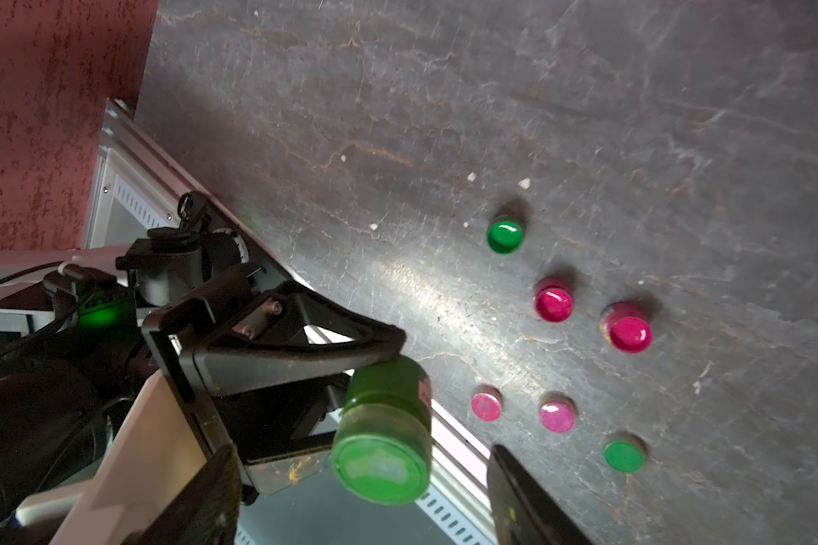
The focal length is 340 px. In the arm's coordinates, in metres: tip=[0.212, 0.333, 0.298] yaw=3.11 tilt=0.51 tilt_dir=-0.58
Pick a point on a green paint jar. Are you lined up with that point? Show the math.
Green paint jar: at (383, 438)
Going straight down, the gripper lands at: (384, 440)
Error right in the image: about 0.000 m
Error up in the image: about 0.001 m
Image right, in the arm's axes = (cos(yaw), sin(yaw)) = (cos(3.11), sin(3.11)) = (-1.000, 0.032)
Image up, in the arm's axes = (-sin(yaw), cos(yaw)) = (-0.032, -1.000)
Move = error right * image right + error up * image up = 0.000 * (-1.000, 0.032) + 0.001 * (-0.032, -1.000) = (0.000, -0.001) m
New position = tip + move = (0.212, 0.333) + (0.000, -0.001) = (0.212, 0.332) m
Length of the move = sqrt(0.000^2 + (-0.001)^2) = 0.001 m
Lined up (within 0.02 m)? 0.001 < 0.02, so yes
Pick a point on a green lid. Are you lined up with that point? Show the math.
Green lid: at (505, 235)
Going straight down, the gripper lands at: (384, 440)
Error right in the image: about 0.015 m
Error up in the image: about 0.038 m
Image right, in the arm's axes = (cos(yaw), sin(yaw)) = (cos(3.11), sin(3.11)) = (-1.000, 0.032)
Image up, in the arm's axes = (-sin(yaw), cos(yaw)) = (-0.032, -1.000)
Move = error right * image right + error up * image up = 0.015 * (-1.000, 0.032) + 0.038 * (-0.032, -1.000) = (-0.016, -0.038) m
New position = tip + move = (0.212, 0.333) + (-0.016, -0.038) = (0.196, 0.295) m
Length of the move = sqrt((-0.016)^2 + (-0.038)^2) = 0.041 m
Lined up (within 0.02 m)? 0.041 >= 0.02, so no
